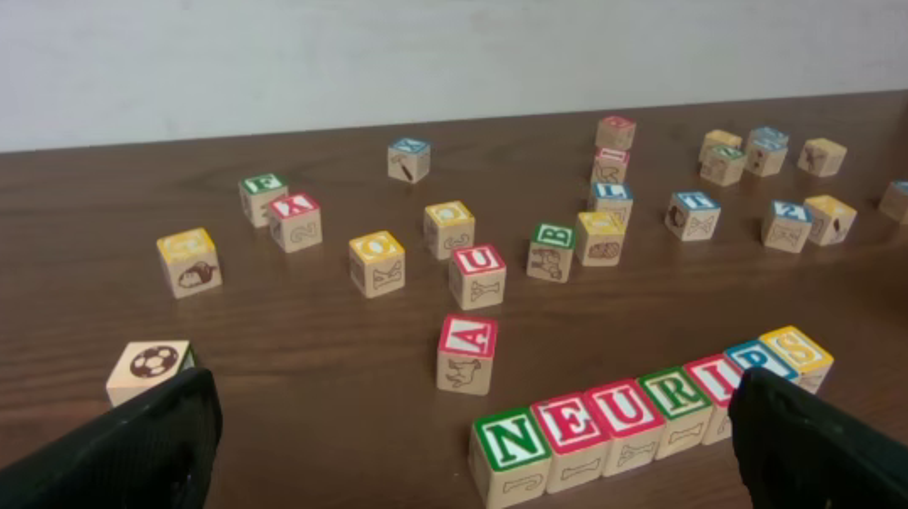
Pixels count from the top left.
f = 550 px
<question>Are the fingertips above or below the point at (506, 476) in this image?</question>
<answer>above</answer>
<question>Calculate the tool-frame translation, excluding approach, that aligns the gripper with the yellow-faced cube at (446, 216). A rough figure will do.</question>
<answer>left by 2 cm and down by 11 cm</answer>
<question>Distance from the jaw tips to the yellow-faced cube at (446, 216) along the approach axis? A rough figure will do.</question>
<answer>29 cm</answer>
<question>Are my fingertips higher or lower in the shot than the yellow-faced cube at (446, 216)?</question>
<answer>lower</answer>
